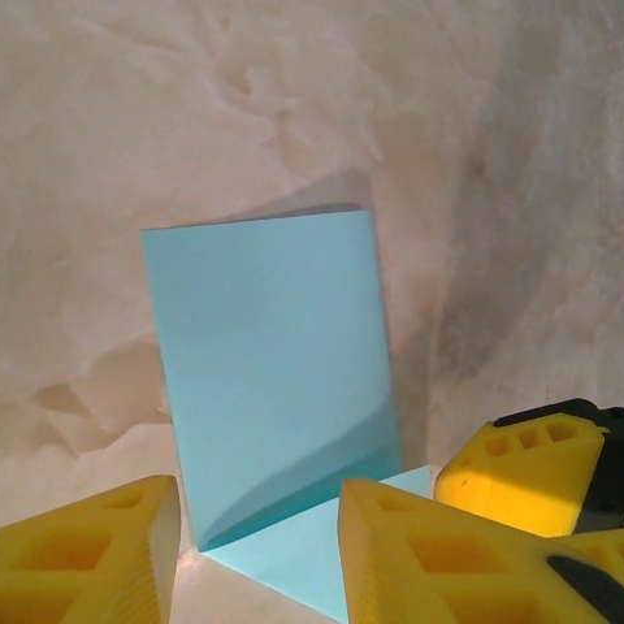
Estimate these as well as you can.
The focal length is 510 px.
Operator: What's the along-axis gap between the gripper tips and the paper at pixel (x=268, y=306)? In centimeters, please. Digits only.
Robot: 9.2
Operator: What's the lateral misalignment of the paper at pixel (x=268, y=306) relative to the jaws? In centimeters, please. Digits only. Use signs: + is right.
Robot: +0.3
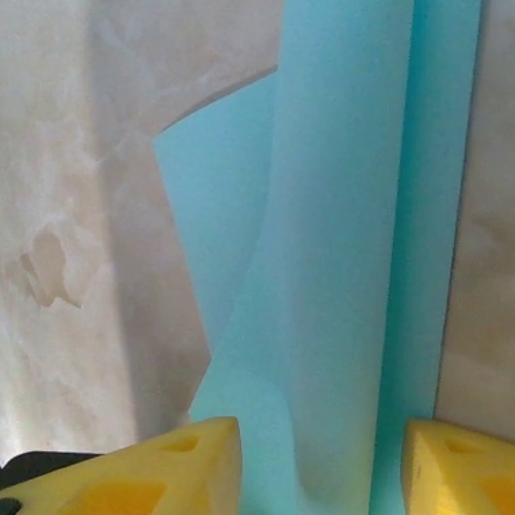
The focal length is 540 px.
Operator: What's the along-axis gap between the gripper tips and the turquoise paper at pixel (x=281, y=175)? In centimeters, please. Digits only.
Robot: 1.9
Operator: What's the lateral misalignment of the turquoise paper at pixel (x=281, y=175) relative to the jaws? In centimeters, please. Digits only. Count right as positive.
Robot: -0.8
